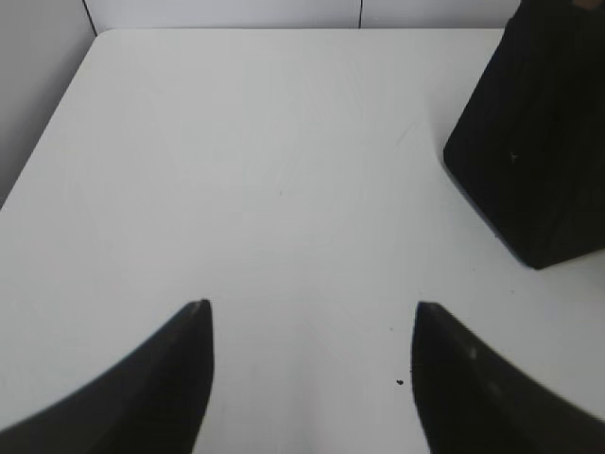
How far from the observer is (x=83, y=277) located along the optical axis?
1.304 feet

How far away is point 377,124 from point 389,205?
0.441 ft

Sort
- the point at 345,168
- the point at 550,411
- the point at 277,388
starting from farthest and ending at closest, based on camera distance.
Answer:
the point at 345,168
the point at 277,388
the point at 550,411

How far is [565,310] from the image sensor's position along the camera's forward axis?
378mm

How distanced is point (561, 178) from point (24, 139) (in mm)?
574

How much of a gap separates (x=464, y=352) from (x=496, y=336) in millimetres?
303

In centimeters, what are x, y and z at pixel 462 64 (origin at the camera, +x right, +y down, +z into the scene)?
(21.6, -20.5, 64.2)

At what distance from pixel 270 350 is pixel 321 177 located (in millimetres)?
200

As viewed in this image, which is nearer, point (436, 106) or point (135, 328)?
point (135, 328)

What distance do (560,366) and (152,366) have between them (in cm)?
34.9

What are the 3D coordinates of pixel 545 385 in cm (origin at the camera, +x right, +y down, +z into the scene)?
(17.2, 12.3, 33.6)

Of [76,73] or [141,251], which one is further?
[76,73]

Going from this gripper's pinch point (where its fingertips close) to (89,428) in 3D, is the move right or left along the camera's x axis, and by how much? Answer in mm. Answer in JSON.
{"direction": "left", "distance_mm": 33}

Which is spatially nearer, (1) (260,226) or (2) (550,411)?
(2) (550,411)

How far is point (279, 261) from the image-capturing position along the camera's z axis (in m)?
0.410

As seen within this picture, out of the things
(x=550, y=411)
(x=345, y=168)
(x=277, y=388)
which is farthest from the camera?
(x=345, y=168)

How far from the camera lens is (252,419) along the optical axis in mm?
318

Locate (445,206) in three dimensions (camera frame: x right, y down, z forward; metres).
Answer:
(0.138, -0.007, 0.456)

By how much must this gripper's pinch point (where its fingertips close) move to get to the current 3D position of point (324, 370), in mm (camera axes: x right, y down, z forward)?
(12, 82, 222)

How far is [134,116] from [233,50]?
0.627 feet

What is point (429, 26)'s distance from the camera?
0.743 meters

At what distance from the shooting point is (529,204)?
38.1cm

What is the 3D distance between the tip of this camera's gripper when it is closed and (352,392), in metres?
0.233

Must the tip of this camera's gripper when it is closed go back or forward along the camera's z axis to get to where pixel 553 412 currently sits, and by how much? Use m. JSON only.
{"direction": "back", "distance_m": 0.048}

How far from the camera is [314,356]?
1.147 ft

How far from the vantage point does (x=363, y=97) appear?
1.925 feet

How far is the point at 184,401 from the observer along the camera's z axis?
0.318 feet
